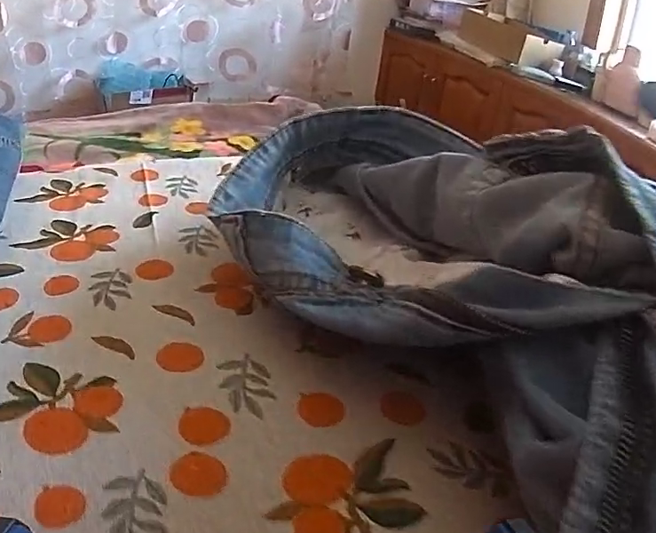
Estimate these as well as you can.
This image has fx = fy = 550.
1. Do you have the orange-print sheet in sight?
yes
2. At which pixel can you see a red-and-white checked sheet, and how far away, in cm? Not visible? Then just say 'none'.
none
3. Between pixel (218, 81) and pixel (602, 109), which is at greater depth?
pixel (218, 81)
